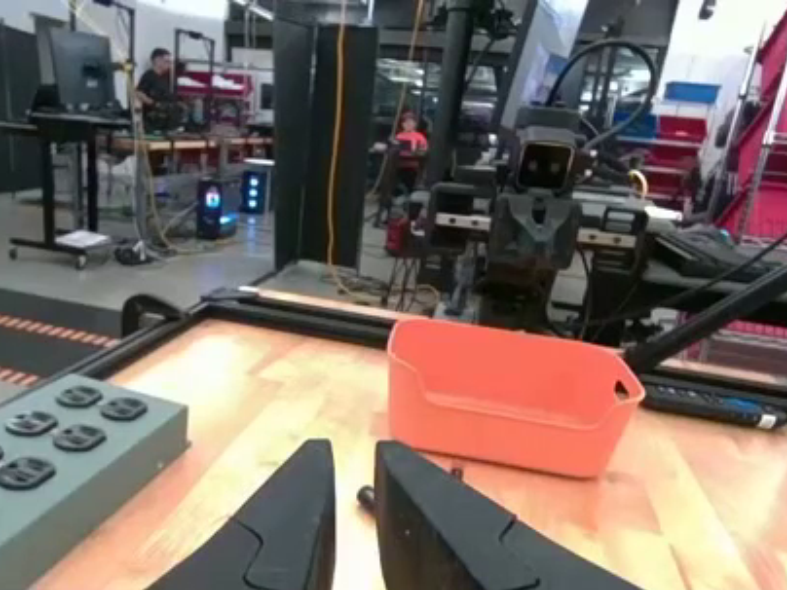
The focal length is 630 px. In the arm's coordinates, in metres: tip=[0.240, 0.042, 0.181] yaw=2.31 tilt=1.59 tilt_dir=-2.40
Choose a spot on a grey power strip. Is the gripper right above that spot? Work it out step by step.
Grey power strip: at (43, 516)
Going straight down, the gripper lands: below the picture
Offset right in the picture ≈ -0.143 m
Offset up in the picture ≈ 0.198 m
Picture right, in the arm's axes = (cos(yaw), sin(yaw)) = (cos(2.31), sin(2.31)) = (-0.674, 0.739)
Picture up, in the arm's axes = (-sin(yaw), cos(yaw)) = (-0.739, -0.674)
Move = offset right · picture right + offset up · picture up = -0.143 · (-0.674, 0.739) + 0.198 · (-0.739, -0.674) = (-0.050, -0.239) m
New position = tip + move = (0.240, 0.042) + (-0.050, -0.239) = (0.190, -0.197) m
Distance to move = √((-0.050)² + (-0.239)²) = 0.244 m
Lined up (within 0.02 m)? 0.244 ≥ 0.02, so no
